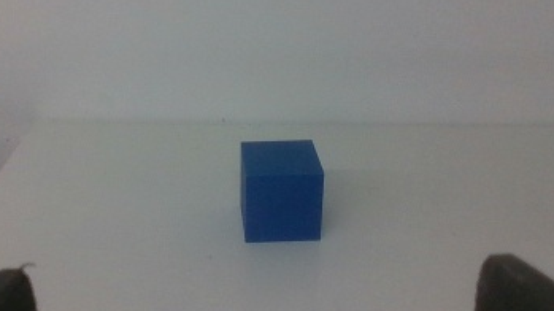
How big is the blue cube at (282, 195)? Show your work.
Physical size ≈ 6.5 cm
Edges: (282, 142), (282, 240)
Apparent size = 240 - 142 = 98 px
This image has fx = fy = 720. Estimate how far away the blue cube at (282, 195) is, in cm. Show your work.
Distance from the camera = focal length × physical size / apparent size = 720 × 6.5 / 98 = 47.8 cm
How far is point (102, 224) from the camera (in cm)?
48.7
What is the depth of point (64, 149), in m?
0.589
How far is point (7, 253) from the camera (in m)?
0.458
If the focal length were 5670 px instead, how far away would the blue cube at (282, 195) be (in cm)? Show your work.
Distance from the camera = focal length × physical size / apparent size = 5670 × 6.5 / 98 = 376.1 cm
